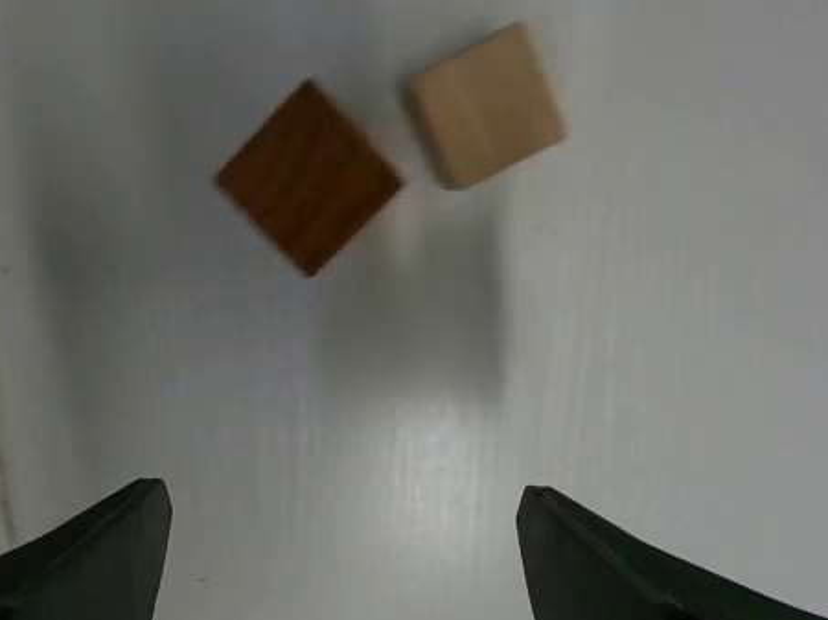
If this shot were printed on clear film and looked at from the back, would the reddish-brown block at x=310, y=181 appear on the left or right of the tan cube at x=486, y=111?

Right.

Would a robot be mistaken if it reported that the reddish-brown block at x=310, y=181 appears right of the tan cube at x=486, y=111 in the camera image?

Yes.

